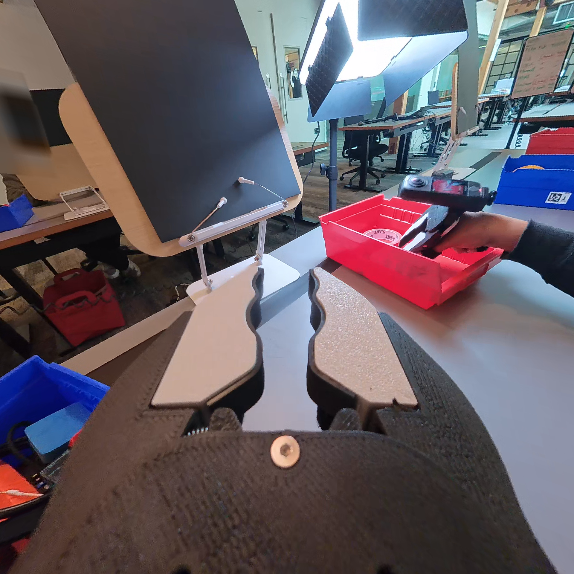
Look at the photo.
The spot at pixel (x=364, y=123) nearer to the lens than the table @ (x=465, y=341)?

no

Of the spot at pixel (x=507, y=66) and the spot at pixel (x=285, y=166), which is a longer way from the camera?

the spot at pixel (x=507, y=66)

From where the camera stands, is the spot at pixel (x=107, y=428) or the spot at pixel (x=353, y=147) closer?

the spot at pixel (x=107, y=428)

